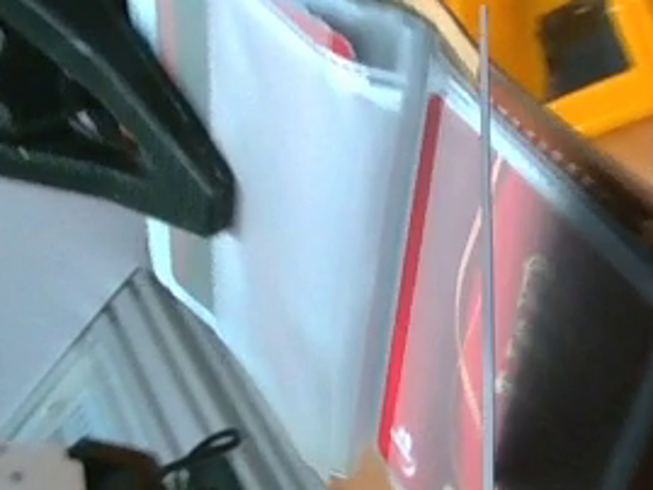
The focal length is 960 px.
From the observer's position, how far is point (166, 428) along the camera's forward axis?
2.440 feet

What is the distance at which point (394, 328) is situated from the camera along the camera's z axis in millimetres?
171

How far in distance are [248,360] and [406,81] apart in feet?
0.30

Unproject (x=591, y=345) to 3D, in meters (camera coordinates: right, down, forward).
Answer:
(0.035, 0.013, 0.123)

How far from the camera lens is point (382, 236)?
0.16 m

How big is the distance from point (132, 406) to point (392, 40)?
681 mm

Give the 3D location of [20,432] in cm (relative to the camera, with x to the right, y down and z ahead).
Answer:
(-25.9, 16.2, 87.3)

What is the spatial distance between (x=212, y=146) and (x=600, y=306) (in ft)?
0.31

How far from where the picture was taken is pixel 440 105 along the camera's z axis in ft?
0.46

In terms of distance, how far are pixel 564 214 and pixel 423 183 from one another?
0.110 ft

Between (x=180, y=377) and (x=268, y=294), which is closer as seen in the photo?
(x=268, y=294)

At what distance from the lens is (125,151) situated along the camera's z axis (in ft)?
0.70

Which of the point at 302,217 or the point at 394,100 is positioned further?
the point at 302,217

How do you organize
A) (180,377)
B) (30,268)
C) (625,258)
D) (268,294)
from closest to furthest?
(625,258)
(268,294)
(180,377)
(30,268)

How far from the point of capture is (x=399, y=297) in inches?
6.51

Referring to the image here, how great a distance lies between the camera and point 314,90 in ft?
0.52

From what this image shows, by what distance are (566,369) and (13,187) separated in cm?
70.5

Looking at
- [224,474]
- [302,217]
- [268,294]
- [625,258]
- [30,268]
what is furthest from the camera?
[30,268]

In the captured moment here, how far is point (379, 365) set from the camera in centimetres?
17.7

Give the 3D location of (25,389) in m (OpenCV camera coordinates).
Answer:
(-0.257, 0.126, 0.880)

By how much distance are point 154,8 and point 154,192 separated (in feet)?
0.12

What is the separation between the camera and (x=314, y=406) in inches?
7.60

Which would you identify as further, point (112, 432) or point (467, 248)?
point (112, 432)
